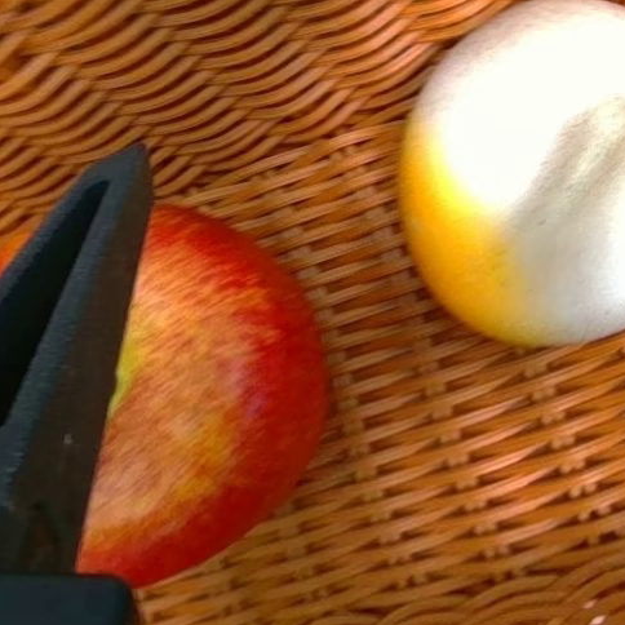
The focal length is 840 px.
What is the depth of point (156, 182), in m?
0.22
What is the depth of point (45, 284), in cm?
9.4
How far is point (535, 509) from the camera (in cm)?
19.9
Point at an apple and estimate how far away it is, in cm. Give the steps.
Location: (222, 382)
Endpoints: (182, 570), (253, 242)
Span in the image = sqrt((253 - 182)**2 + (570 - 242)**2) = 336 px
Real span ~ 6.3 cm
Distance = focal length * real span / span in the image = 840 * 6.3 / 336 = 15.8 cm
